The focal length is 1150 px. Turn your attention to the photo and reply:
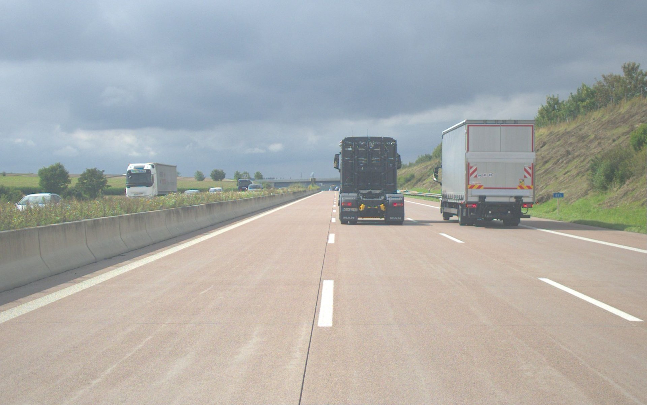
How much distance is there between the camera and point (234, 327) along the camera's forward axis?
1233 centimetres

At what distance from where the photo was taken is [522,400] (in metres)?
8.35

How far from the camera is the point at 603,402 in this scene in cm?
822

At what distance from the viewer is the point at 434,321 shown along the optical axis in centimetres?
1295

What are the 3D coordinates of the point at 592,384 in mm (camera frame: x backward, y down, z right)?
(-8966, 1434, 2102)

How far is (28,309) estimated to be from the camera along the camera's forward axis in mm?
13848

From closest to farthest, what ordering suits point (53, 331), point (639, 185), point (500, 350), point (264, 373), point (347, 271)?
point (264, 373)
point (500, 350)
point (53, 331)
point (347, 271)
point (639, 185)

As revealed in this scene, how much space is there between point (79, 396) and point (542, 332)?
18.2 ft

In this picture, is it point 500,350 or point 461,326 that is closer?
point 500,350

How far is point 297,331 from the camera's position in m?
12.0

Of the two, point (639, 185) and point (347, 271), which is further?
point (639, 185)

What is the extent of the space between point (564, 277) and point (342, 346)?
29.5ft

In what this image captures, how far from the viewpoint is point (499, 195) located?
40898 mm

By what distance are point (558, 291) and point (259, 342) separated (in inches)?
277

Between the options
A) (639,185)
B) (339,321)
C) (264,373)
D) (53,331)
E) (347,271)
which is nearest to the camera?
(264,373)

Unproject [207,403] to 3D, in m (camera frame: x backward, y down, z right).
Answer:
(-8.06, 1.42, -0.80)

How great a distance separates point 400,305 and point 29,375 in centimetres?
620

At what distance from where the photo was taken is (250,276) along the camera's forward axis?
18.8 metres

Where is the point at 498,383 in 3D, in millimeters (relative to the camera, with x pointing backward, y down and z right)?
(-8951, 1423, 1373)

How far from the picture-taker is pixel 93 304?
570 inches

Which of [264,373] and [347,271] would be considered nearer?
[264,373]

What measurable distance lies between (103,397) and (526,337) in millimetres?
5012

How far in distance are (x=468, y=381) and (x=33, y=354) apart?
3.93 m
